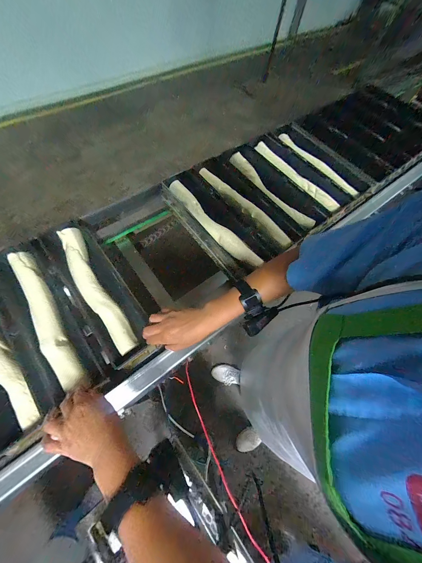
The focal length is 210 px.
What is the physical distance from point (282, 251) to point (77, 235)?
0.523m

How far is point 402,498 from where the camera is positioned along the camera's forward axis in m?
0.150

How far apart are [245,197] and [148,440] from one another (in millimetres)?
1253

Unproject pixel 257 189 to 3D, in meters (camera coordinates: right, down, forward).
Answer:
(0.140, -0.275, 0.639)

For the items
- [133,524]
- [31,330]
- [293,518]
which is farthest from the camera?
[293,518]

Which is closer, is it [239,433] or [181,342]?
[181,342]

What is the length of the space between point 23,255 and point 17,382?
0.932ft

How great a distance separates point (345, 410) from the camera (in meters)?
0.201

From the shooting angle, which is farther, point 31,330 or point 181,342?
point 31,330

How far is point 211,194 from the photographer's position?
0.615m

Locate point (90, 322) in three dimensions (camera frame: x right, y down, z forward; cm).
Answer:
(-25.0, 8.5, 44.3)

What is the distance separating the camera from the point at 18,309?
1.460 feet

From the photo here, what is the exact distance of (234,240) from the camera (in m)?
0.573

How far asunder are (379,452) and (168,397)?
1101 millimetres

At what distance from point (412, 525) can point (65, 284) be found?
584 mm

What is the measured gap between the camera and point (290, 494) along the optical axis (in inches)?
41.43

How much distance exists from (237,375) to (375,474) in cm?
110.4

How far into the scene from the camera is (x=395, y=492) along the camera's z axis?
15.4 centimetres

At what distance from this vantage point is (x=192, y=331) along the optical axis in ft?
1.252

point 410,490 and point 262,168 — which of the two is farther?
point 262,168

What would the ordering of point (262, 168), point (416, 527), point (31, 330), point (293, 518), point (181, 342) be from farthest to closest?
point (293, 518)
point (262, 168)
point (31, 330)
point (181, 342)
point (416, 527)

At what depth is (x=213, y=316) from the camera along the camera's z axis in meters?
0.380

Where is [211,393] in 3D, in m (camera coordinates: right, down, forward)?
(0.003, 0.635, 1.208)
